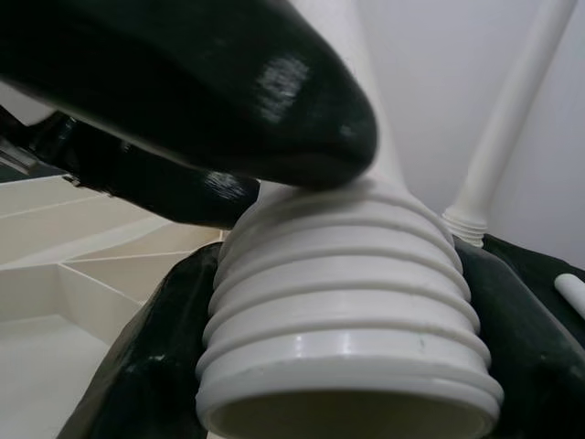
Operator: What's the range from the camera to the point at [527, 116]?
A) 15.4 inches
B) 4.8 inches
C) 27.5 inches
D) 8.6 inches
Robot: A
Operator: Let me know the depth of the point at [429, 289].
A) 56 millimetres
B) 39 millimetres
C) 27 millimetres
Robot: A
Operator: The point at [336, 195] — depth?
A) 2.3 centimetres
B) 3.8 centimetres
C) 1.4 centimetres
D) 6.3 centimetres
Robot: D
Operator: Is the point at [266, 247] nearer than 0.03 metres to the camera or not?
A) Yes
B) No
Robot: B
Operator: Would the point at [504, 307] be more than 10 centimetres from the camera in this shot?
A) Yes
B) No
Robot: B
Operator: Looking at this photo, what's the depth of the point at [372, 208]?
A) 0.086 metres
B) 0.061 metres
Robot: B
